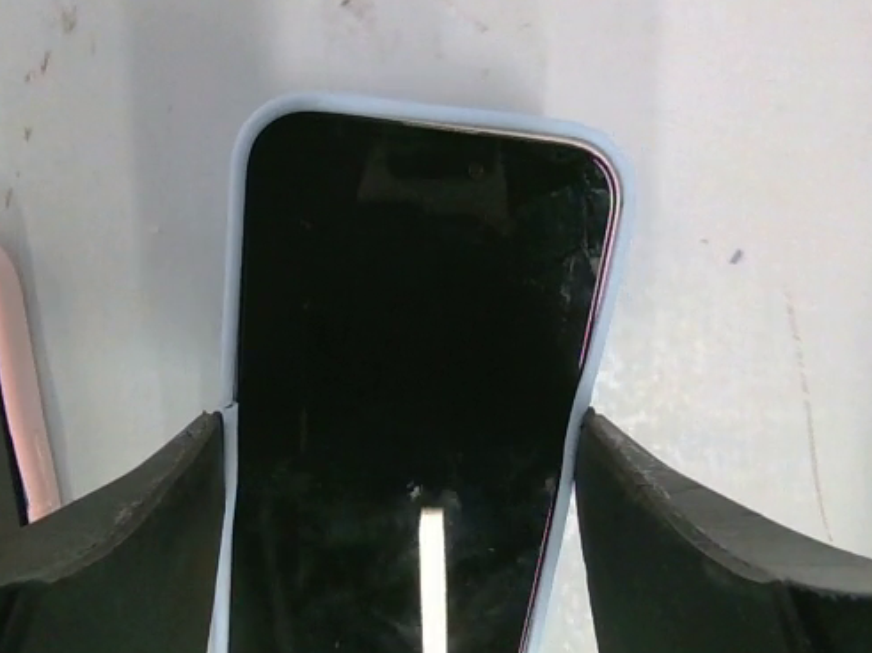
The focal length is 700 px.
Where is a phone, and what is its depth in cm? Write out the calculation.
Position in the image: (427, 247)
Edges: (234, 406), (575, 444)
Size in the image = sqrt((575 - 234)**2 + (444 - 406)**2) = 343 px
True size ~ 6.9 cm
Depth = focal length * true size / size in the image = 700 * 6.9 / 343 = 14.1 cm
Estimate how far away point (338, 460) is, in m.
0.142
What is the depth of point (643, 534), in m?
0.107
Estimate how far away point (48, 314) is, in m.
0.165
